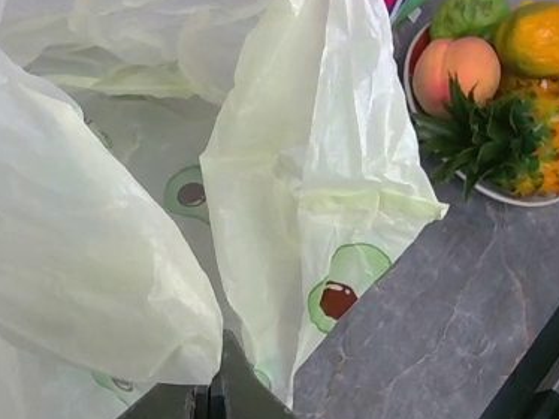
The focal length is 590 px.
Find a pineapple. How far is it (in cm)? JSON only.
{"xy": [535, 139], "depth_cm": 47.7}
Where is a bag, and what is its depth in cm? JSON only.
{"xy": [54, 156], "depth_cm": 11.6}
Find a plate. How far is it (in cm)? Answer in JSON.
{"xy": [420, 42], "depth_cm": 56.7}
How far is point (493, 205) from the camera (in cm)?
56.7
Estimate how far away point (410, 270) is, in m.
0.51
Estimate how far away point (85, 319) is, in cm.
12.0
